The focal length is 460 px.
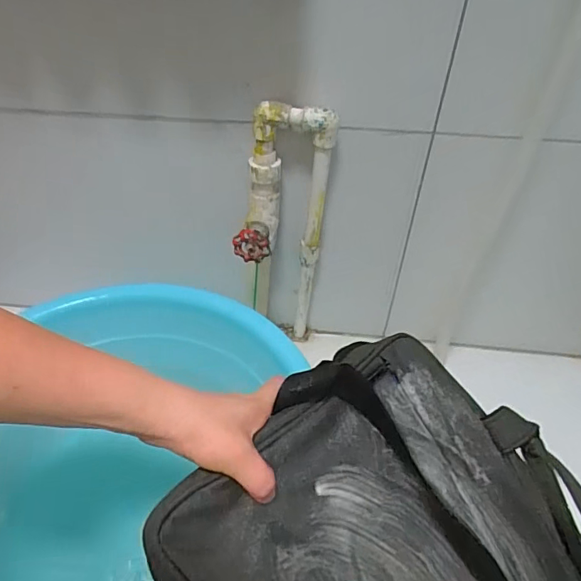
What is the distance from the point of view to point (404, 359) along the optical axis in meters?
0.434

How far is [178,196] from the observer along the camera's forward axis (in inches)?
26.75

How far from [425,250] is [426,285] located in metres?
0.063

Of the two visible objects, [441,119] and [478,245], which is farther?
[478,245]

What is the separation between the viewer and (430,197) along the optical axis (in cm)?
61.0

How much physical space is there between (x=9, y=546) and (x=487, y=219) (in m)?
0.699

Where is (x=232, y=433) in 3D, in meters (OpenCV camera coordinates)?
(-0.042, 0.101, 0.331)

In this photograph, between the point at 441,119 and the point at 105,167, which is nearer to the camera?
the point at 441,119

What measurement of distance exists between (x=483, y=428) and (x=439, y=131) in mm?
328

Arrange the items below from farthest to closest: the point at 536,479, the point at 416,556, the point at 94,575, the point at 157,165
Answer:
1. the point at 157,165
2. the point at 94,575
3. the point at 536,479
4. the point at 416,556

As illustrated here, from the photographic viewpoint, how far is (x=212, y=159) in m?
0.616

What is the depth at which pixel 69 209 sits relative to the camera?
69.3cm

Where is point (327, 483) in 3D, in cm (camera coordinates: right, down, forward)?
(3.0, 15.4, 37.6)

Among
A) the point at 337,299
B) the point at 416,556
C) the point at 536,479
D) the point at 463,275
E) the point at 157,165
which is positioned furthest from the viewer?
the point at 337,299

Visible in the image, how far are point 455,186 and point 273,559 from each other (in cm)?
47.1

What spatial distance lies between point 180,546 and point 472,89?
1.675 ft

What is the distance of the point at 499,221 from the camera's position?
619 mm

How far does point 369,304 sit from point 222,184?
301mm

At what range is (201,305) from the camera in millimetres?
589

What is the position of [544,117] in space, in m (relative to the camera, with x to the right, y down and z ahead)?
(0.280, -0.192, 0.503)

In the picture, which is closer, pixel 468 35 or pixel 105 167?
pixel 468 35

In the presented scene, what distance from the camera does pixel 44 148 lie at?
599 millimetres

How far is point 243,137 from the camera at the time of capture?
582 millimetres
